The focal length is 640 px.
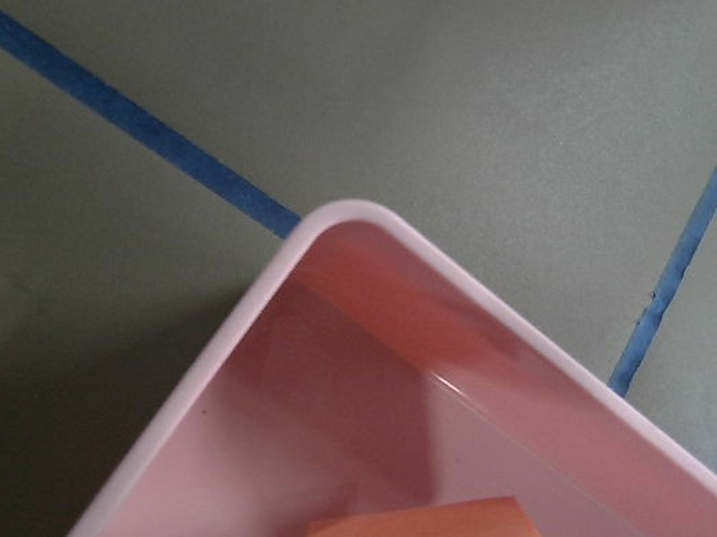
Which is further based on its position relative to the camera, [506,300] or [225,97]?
[506,300]

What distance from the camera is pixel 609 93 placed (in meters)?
0.266

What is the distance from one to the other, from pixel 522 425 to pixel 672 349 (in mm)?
93

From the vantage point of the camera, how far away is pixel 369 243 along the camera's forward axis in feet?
0.483

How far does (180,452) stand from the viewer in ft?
0.706

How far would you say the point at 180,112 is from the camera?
0.723 ft

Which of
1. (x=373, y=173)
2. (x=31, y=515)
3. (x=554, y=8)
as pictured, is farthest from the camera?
(x=554, y=8)

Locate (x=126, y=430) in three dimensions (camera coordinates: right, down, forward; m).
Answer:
(-0.075, 0.052, 0.211)

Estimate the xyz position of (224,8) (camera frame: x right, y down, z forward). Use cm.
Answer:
(-4.6, -9.0, 22.6)

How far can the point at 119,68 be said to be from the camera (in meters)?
0.216

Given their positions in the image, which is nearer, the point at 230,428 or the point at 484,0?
the point at 230,428

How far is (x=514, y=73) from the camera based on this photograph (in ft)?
0.838

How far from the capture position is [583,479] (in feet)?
0.778

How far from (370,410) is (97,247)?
0.108 m

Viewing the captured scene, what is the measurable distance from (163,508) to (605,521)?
0.559 feet

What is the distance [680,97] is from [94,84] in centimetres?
23.5

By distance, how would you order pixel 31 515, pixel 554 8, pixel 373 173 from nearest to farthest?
pixel 31 515 → pixel 373 173 → pixel 554 8

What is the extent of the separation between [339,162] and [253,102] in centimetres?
3.6

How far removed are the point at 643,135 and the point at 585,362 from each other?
0.328 feet

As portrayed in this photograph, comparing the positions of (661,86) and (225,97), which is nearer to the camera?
(225,97)

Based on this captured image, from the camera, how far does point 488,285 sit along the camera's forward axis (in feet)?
0.815

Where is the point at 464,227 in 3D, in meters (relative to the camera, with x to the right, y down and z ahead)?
(0.041, -0.016, 0.246)

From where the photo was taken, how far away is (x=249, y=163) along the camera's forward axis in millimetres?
226
